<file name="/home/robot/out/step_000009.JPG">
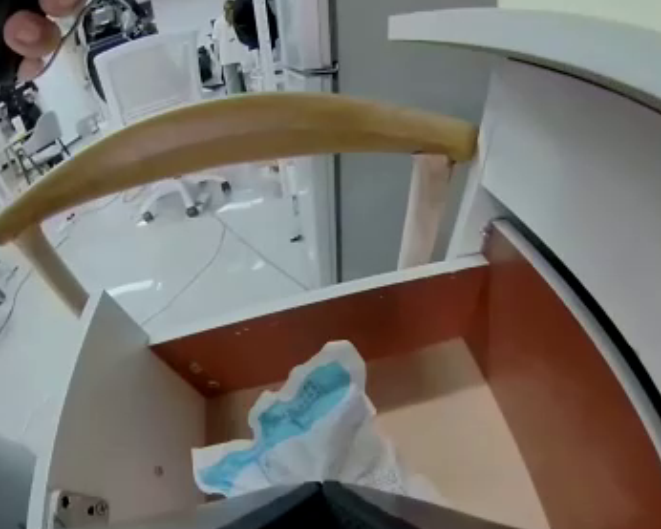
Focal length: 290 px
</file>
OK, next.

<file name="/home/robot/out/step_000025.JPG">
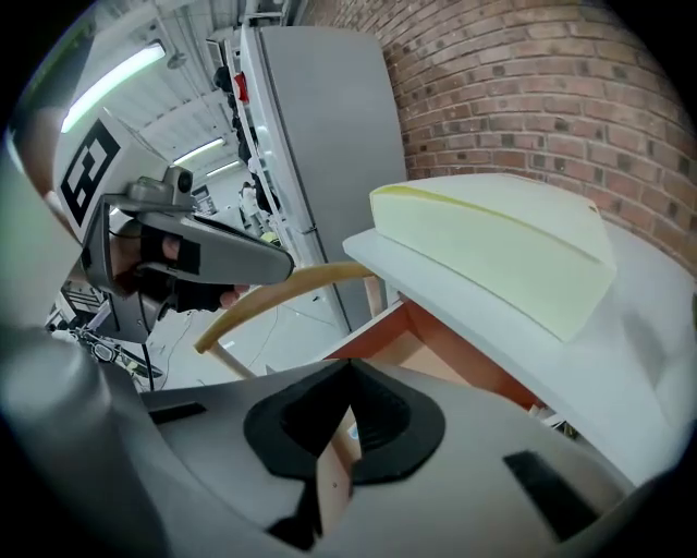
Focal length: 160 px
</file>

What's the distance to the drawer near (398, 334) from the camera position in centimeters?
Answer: ~36.1 cm
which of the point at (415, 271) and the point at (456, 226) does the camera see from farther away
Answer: the point at (415, 271)
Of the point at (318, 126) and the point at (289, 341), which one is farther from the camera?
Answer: the point at (289, 341)
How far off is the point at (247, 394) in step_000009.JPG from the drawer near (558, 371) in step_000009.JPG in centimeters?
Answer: ~26.0 cm
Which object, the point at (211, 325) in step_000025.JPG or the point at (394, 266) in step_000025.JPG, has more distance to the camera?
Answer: the point at (211, 325) in step_000025.JPG
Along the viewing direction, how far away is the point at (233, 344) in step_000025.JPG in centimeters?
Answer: ~107.3 cm
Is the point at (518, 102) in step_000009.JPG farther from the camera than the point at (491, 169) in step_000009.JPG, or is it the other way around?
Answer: the point at (491, 169) in step_000009.JPG
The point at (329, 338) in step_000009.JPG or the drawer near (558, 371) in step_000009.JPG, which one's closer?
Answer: the drawer near (558, 371) in step_000009.JPG
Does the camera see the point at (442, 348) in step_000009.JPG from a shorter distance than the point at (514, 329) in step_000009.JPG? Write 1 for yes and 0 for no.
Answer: 0
